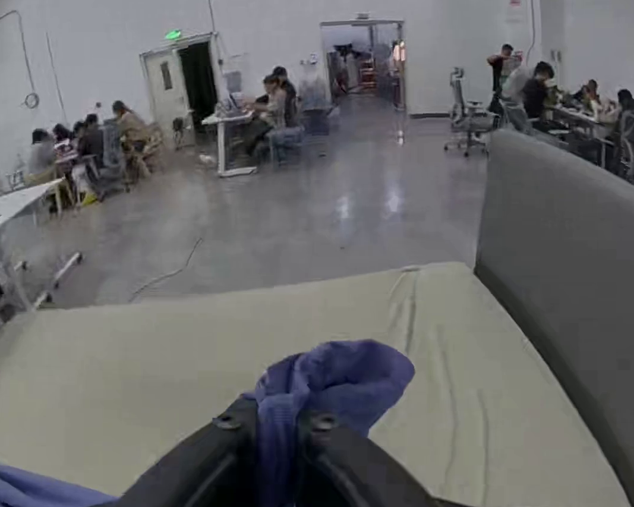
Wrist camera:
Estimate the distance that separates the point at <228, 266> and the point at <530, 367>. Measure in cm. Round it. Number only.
194
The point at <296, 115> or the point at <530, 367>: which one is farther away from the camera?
point at <296, 115>
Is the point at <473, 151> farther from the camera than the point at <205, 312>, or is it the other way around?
point at <473, 151>
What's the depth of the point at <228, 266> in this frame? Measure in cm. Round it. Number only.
229
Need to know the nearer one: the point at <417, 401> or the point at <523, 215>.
point at <417, 401>
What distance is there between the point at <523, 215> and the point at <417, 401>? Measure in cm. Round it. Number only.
60
